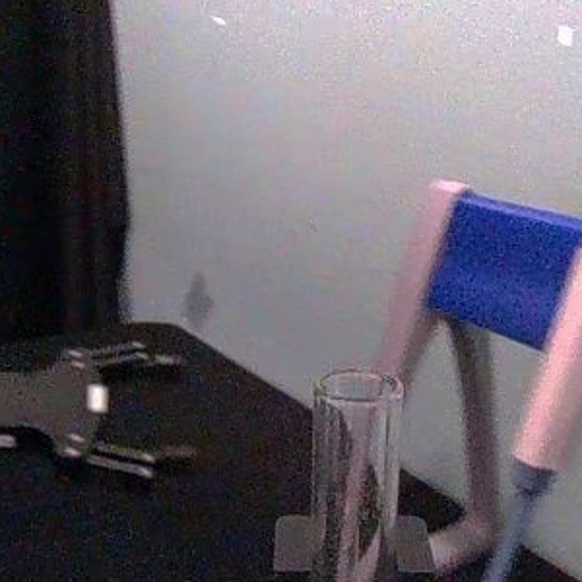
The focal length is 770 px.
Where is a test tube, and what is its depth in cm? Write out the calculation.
Position in the image: (355, 412)
Edge pixels: (313, 530), (394, 533)
Apparent size = sqrt((394 - 313)^2 + (533 - 530)^2) = 81 px
True size ≈ 1.5 cm
Distance = focal length * true size / apparent size = 770 * 1.5 / 81 = 14.3 cm
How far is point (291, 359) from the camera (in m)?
0.810
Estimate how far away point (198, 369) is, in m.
0.873
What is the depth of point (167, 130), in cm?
95.1
